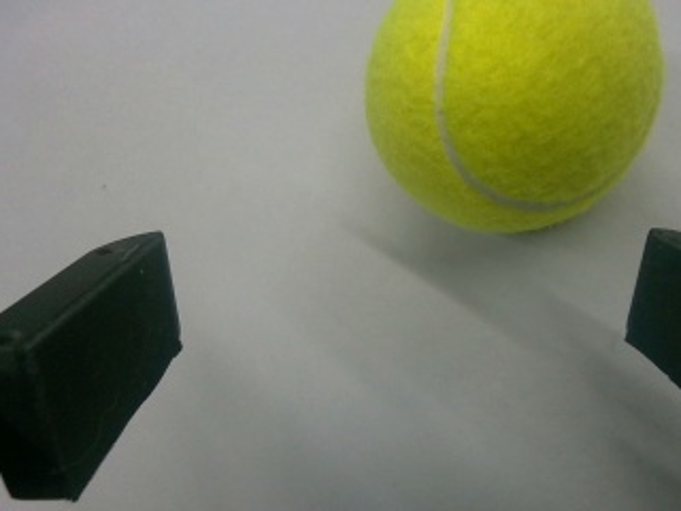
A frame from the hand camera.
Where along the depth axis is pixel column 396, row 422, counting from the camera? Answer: ~4.6 in
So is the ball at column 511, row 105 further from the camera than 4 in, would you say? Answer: nope
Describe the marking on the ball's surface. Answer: A curved white line runs across the ball's fuzzy surface.
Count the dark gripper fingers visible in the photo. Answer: There are two dark gripper fingers visible.
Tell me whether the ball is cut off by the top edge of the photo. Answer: Yes, it is.
